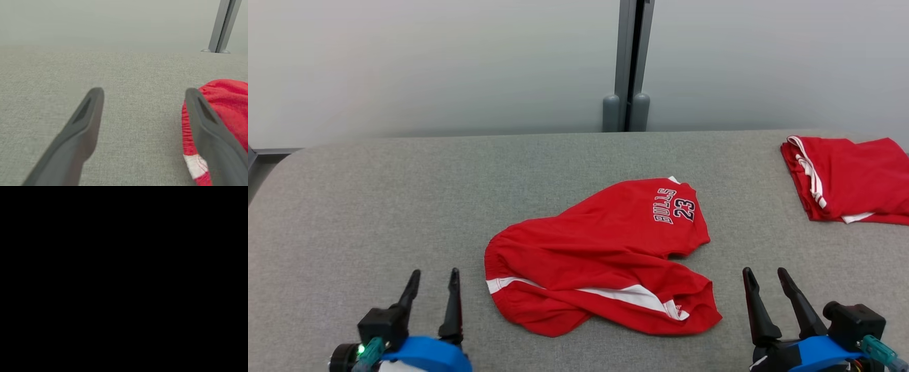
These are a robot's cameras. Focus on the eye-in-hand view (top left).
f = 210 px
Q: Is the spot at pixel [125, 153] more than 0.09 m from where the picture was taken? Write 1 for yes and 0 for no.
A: 1
